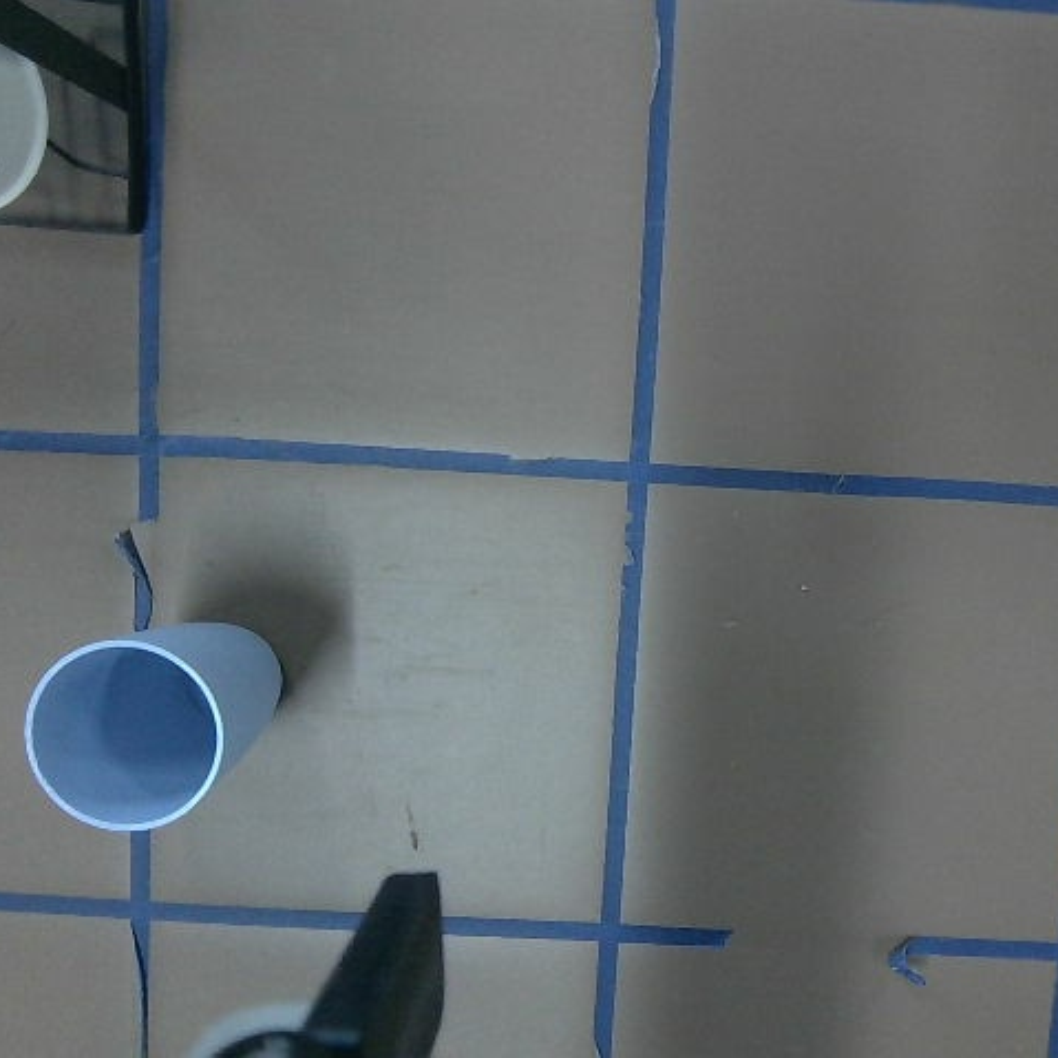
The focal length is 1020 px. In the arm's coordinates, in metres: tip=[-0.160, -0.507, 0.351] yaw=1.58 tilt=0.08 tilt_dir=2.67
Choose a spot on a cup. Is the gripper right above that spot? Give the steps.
Cup: pixel (146, 714)
Spot straight below the gripper: (672, 615)
Offset right in the picture ≈ -0.248 m
Offset up in the picture ≈ -0.037 m
Picture right, in the arm's axes = (cos(yaw), sin(yaw)) = (cos(1.58), sin(1.58)) = (-0.009, 1.000)
Picture up, in the arm's axes = (-sin(yaw), cos(yaw)) = (-1.000, -0.009)
Move = offset right * picture right + offset up * picture up = -0.248 * (-0.009, 1.000) + (-0.037) * (-1.000, -0.009) = (0.039, -0.248) m
Target = tip + move = (-0.160, -0.507) + (0.039, -0.248) = (-0.121, -0.755) m
Length of the move = sqrt(0.039^2 + (-0.248)^2) = 0.251 m
Lined up (within 0.02 m)? 0.251 >= 0.02, so no
